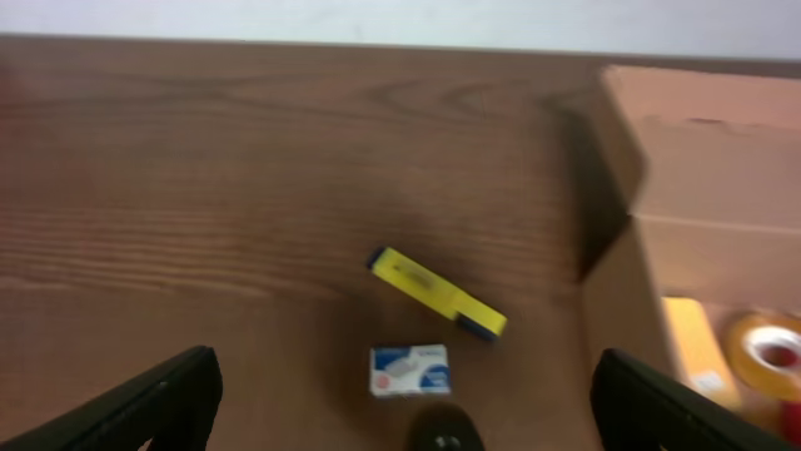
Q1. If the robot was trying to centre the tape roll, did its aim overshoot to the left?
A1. Yes.

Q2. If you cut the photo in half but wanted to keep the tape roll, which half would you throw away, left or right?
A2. Left.

